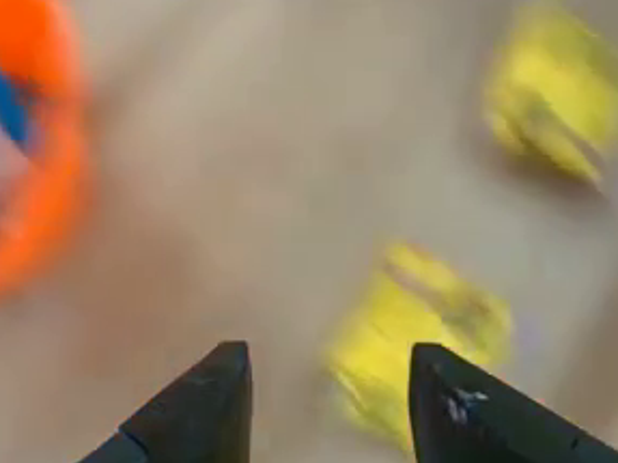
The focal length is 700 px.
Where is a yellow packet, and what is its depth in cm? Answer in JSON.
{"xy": [420, 309], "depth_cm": 30.6}
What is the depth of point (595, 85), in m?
0.316
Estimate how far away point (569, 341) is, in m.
0.313
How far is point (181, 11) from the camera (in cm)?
33.3
